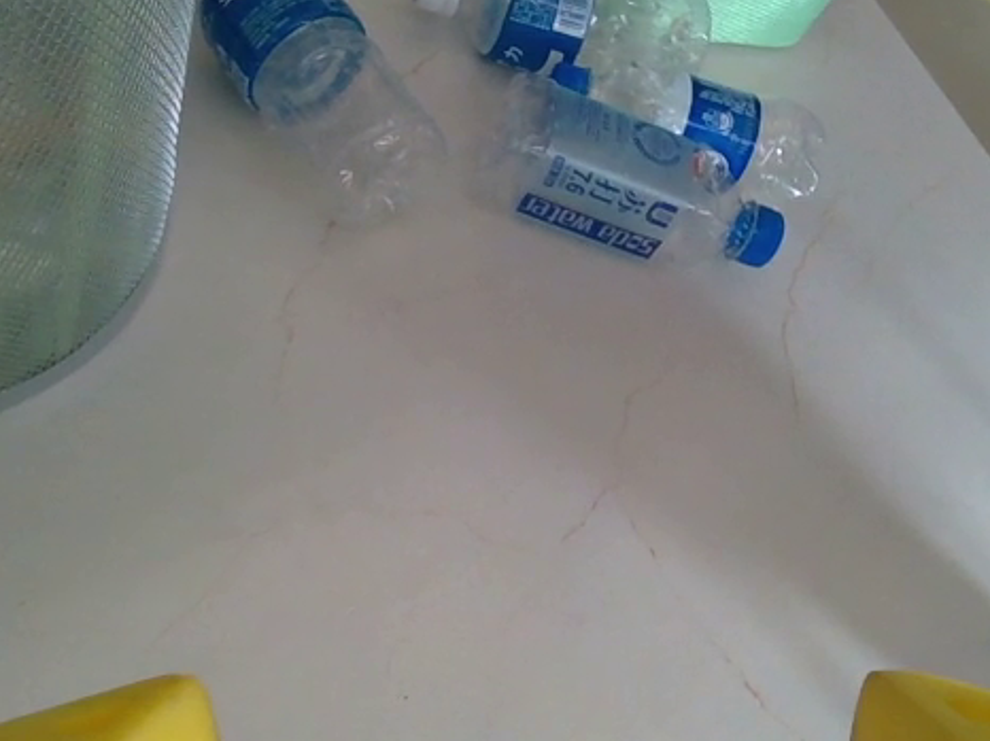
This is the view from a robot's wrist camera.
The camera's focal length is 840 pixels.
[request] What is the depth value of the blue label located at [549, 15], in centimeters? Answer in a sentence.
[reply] Looking through the camera, the blue label located at [549, 15] is about 43.3 cm away.
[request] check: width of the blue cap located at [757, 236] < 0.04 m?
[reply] yes
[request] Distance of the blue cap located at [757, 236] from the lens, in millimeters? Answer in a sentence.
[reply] The blue cap located at [757, 236] lies at roughly 440 mm from the camera.
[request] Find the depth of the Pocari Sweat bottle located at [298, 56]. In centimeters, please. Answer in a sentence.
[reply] The camera sees the Pocari Sweat bottle located at [298, 56] at a depth of 35.9 cm.
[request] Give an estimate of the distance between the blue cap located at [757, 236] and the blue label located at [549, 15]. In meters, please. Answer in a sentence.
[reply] From the blue cap located at [757, 236] to the blue label located at [549, 15] it is 0.158 m.
